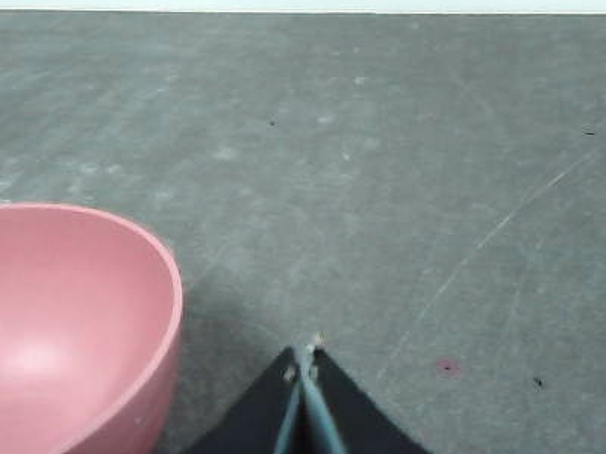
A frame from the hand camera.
Give me the depth of point column 565, row 182.
A) 82.1 cm
B) 160.0 cm
C) 42.1 cm
D) 21.6 cm
C

In this picture, how far from the camera is point column 167, row 99?
A) 56.1 cm
B) 98.9 cm
C) 174.3 cm
D) 307.2 cm
A

Say which is nearer to the lens: point column 477, row 450 or point column 582, row 226.
A) point column 582, row 226
B) point column 477, row 450
B

Report the depth difference of point column 511, row 115 with respect to point column 482, row 347.
A) 20.5 cm
B) 11.0 cm
A

what is distance between point column 167, row 99 and point column 565, row 182
A) 15.0 cm
B) 66.4 cm
C) 139.7 cm
D) 31.6 cm
D

distance from camera to point column 356, row 248?
A) 250.4 cm
B) 132.5 cm
C) 70.1 cm
D) 37.1 cm
D

